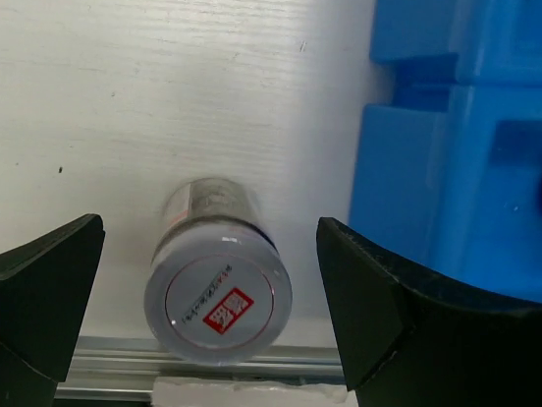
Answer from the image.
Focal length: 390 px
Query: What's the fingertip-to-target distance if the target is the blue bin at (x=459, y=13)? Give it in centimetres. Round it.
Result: Straight-line range from the fingertips to the blue bin at (x=459, y=13): 12 centimeters.
